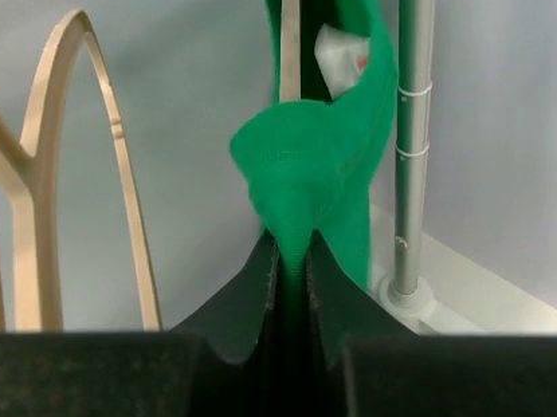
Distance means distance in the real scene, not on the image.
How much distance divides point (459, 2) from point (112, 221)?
33.9 centimetres

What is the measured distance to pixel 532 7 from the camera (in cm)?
32.4

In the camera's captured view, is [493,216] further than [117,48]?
Yes

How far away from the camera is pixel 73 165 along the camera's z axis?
41.5cm

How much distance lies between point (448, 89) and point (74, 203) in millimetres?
322

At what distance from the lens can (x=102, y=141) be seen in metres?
0.42

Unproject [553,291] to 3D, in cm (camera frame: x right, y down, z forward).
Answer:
(27.3, 8.3, 50.9)

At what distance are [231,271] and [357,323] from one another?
57.1cm

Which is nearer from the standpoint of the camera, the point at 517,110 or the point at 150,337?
the point at 150,337

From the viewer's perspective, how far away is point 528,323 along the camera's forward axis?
52.6 cm

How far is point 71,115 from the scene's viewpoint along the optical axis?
39.2 cm

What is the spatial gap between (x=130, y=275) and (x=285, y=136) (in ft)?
1.35

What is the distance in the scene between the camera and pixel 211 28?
441 mm

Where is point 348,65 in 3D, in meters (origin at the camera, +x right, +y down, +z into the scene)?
(0.026, -0.054, 0.191)

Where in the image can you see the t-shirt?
(316, 158)

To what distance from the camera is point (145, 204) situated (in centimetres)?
49.2

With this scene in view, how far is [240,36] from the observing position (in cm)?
47.0
